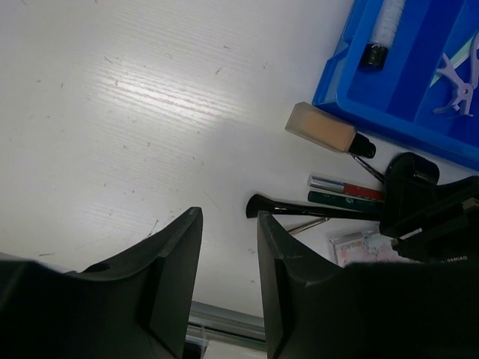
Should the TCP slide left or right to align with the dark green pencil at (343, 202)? right
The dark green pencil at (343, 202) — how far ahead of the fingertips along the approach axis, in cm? 12.1 cm
